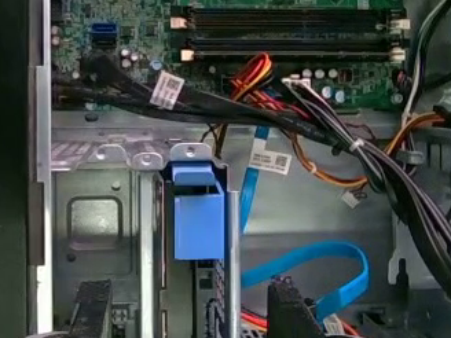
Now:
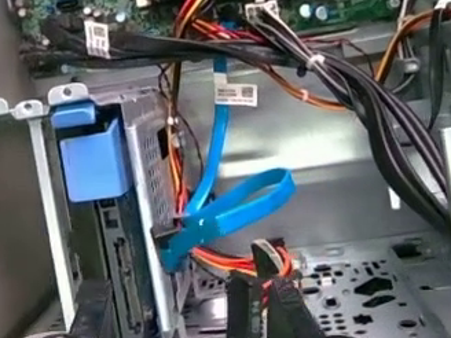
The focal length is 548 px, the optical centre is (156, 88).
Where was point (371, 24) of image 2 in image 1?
[373, 112]
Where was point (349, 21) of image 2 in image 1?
[358, 107]
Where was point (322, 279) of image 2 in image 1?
out of view
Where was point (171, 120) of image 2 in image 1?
hidden
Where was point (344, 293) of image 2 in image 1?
out of view
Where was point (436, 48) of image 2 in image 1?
out of view
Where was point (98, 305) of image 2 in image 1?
on the gripper
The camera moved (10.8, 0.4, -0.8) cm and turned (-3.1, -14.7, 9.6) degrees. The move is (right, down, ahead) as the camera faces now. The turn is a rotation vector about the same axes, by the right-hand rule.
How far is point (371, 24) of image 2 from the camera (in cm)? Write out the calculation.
Same point in image 1: (373, 112)
Lens distortion: small
Corrected for the turn = (373, 112) rotated by (3.1, 14.7, -9.6) degrees = (557, 28)
Shift in x = 557 - 371 = 186 px
Pixels from centre = 557 - 156 = 401 px
Depth = (focal length * move right - pixels from centre * move ahead) / shift = (548 * 10.8 - 401 * (-0.8)) / 186 = (5918.4 - (-320.8)) / 186 = 6239.2 / 186 = 33.5 cm
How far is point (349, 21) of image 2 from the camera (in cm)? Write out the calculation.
Same point in image 1: (358, 107)
Lens distortion: small
Corrected for the turn = (358, 107) rotated by (3.1, 14.7, -9.6) degrees = (536, 26)
Shift in x = 536 - 349 = 187 px
Pixels from centre = 536 - 156 = 380 px
Depth = (focal length * move right - pixels from centre * move ahead) / shift = (548 * 10.8 - 380 * (-0.8)) / 187 = (5918.4 - (-304)) / 187 = 6222.4 / 187 = 33.3 cm
